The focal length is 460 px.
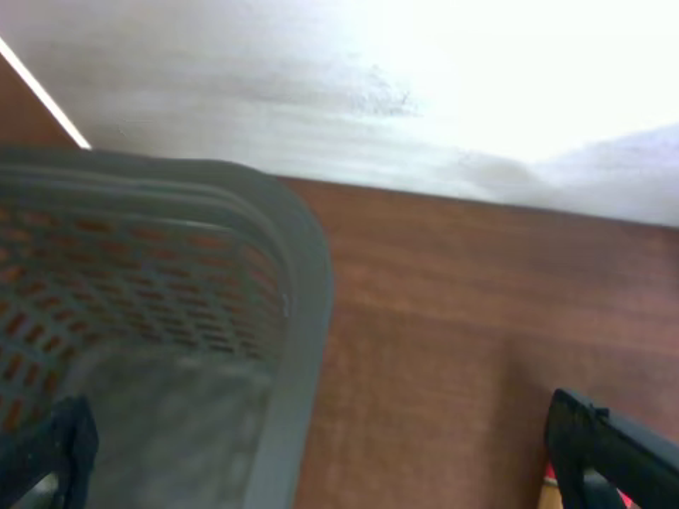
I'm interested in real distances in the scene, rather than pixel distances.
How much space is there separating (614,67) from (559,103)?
0.165ft

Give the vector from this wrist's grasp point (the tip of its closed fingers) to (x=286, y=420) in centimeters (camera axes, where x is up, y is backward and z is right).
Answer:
(-2.7, -7.2, -1.5)

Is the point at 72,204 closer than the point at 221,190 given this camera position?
No

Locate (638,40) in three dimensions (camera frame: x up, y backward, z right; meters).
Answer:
(0.158, -0.343, 0.220)

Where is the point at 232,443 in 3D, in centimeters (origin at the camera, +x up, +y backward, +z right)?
(-16.7, -40.0, -9.5)

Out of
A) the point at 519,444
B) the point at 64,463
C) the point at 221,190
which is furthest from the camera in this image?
the point at 519,444

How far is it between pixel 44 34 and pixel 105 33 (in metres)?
0.074

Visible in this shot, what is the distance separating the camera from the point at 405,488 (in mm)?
407

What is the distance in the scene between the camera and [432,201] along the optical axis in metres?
0.551

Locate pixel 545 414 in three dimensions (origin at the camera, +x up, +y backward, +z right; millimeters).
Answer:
(-150, -432, 191)

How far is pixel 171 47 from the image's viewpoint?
1.426ft

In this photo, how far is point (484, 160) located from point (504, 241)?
0.096 meters

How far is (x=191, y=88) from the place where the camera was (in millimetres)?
479

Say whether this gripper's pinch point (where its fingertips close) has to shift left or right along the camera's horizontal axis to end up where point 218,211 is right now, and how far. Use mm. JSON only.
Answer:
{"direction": "left", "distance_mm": 57}

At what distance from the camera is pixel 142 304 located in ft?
1.173

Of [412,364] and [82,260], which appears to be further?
[412,364]

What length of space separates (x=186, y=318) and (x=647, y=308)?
45.2 cm

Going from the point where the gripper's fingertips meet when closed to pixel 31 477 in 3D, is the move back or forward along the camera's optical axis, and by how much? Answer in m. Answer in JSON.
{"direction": "back", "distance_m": 0.020}

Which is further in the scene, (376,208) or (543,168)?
(376,208)

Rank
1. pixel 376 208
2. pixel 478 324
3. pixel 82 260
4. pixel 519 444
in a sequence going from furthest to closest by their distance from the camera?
1. pixel 376 208
2. pixel 478 324
3. pixel 519 444
4. pixel 82 260

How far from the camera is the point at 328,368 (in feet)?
1.513

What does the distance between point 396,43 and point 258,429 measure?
35.4cm

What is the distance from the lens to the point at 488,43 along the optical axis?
1.211 ft

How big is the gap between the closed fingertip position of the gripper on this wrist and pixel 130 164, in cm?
18.9

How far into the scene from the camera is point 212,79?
463 mm

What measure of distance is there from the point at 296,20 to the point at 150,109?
231 mm

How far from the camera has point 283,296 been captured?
8.10 inches
